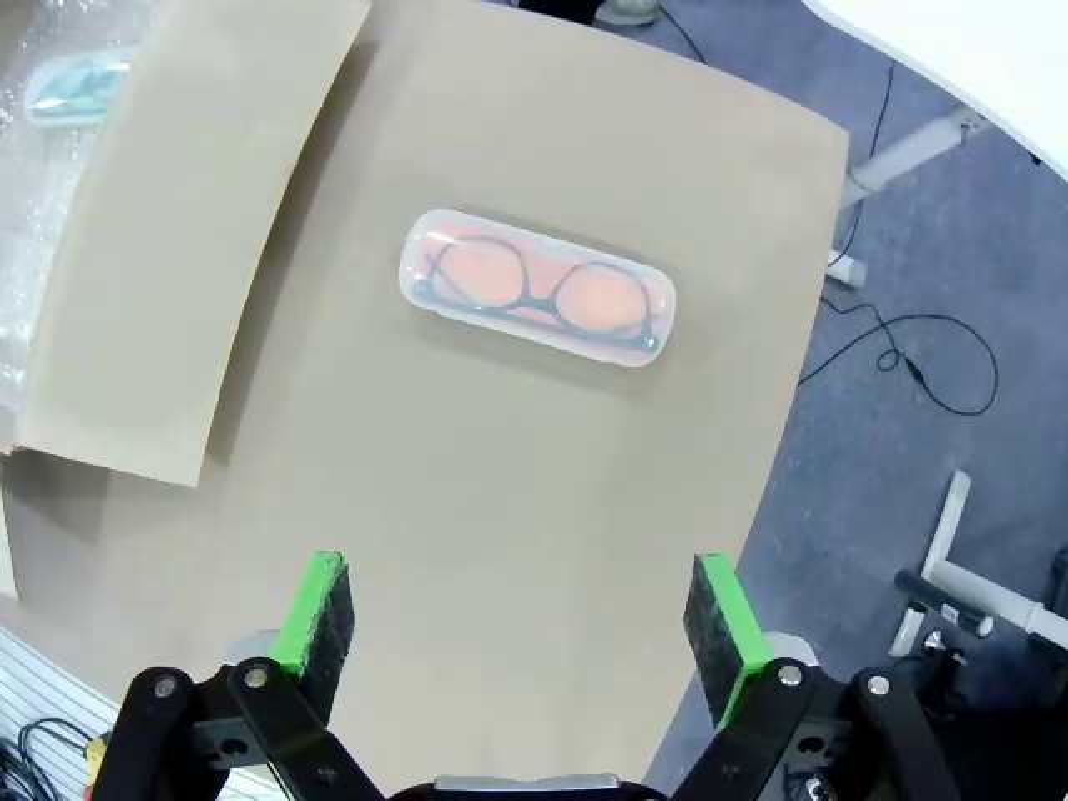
1. Set the gripper width for the pink pack at x=539, y=306: how wide is it? (Unit: cm) Number only.
6.3
2. How much length does the pink pack at x=539, y=306 have? (Unit: cm) Number only.
16.8
